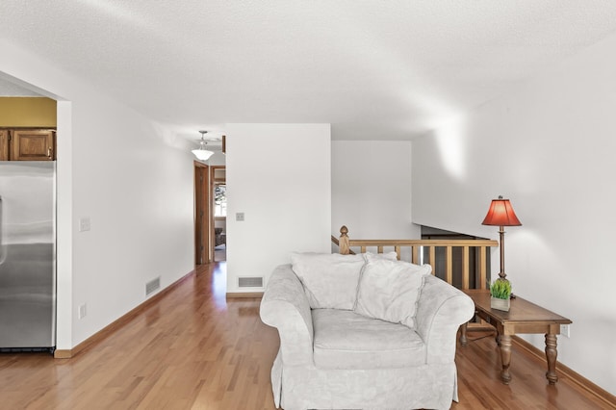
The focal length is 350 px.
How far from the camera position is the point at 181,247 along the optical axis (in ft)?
19.3

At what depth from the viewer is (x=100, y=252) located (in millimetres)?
3541

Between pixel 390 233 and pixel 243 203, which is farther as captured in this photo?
pixel 390 233

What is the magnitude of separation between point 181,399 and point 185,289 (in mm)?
3205

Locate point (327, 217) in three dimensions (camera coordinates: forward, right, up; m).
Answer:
(4.93, 0.28, -0.17)

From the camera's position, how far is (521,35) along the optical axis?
2.31m

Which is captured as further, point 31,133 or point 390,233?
point 390,233

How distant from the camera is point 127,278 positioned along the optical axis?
408cm

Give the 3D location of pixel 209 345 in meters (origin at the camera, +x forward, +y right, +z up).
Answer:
(3.25, -0.91, -1.30)

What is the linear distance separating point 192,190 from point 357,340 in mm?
5042

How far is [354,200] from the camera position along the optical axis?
21.6 ft

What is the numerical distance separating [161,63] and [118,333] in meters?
2.69

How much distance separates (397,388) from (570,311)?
154cm

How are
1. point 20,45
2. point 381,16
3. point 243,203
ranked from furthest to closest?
point 243,203 > point 20,45 > point 381,16

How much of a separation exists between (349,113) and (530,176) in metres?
2.13

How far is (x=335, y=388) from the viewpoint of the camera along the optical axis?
217 centimetres

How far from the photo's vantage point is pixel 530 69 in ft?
9.53

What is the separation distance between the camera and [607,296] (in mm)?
2363

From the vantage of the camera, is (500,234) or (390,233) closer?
(500,234)

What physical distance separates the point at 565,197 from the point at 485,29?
57.0 inches

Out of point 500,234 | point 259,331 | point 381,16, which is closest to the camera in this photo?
point 381,16

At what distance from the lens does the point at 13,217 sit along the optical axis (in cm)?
303

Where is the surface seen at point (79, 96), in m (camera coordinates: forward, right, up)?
(3.21, -2.09, 0.99)
